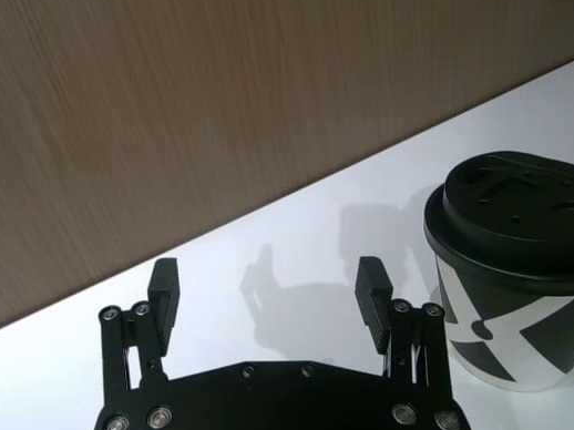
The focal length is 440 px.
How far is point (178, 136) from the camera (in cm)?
36.8
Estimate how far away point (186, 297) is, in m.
0.34
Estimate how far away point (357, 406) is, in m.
0.11
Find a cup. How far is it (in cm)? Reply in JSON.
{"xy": [520, 269], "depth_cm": 17.7}
